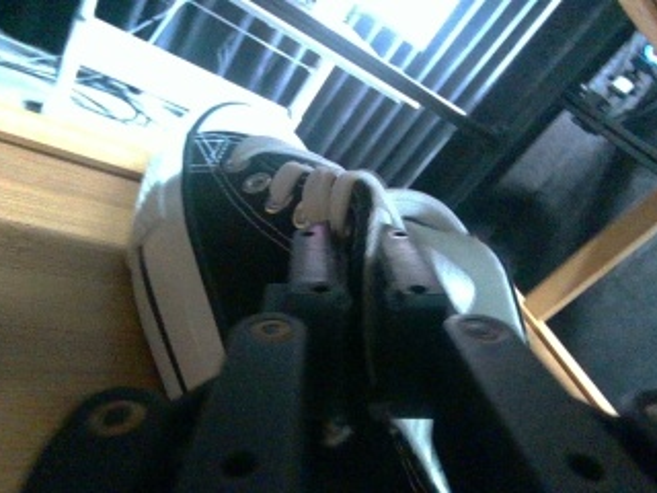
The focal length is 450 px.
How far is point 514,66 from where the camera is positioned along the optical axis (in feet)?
4.441

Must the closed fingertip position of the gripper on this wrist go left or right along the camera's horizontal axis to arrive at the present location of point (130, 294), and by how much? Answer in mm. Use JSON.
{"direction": "left", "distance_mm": 70}

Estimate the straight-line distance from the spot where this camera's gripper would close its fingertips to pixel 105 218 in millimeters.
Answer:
102

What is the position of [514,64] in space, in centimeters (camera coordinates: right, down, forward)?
(55.5, -54.4, 135.5)

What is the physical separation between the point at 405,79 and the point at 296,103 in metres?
0.483

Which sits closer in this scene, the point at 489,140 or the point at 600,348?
the point at 600,348

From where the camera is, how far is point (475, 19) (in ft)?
4.946

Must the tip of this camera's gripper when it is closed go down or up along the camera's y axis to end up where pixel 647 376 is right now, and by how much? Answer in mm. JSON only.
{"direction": "down", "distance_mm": 298}

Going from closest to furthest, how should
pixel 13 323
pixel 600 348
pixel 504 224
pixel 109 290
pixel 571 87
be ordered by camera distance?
pixel 13 323
pixel 109 290
pixel 600 348
pixel 571 87
pixel 504 224

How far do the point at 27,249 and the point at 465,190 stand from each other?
4.440ft

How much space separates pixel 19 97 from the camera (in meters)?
1.360

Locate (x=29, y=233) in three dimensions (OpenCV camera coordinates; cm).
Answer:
(-9.6, -0.4, 13.7)

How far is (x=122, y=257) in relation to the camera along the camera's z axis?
15.4 cm

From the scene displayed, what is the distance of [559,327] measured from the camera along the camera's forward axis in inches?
48.03

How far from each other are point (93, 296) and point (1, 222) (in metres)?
0.037

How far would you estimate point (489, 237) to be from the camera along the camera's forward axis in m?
1.421

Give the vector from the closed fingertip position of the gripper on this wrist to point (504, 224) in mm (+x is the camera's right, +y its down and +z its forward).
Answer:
(535, -74, 1284)

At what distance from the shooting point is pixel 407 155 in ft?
5.087

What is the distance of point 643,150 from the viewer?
3.809ft

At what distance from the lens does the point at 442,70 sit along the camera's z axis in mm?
1570

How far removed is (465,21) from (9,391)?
172.1 centimetres

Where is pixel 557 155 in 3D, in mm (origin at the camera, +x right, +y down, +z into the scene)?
(664, -266, 1323)

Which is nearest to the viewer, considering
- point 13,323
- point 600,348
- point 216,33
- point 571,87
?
point 13,323

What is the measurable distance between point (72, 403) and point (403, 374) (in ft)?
0.278

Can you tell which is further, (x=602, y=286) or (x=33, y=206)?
(x=602, y=286)

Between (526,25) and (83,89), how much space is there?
4.801 feet

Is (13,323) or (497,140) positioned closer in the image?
(13,323)
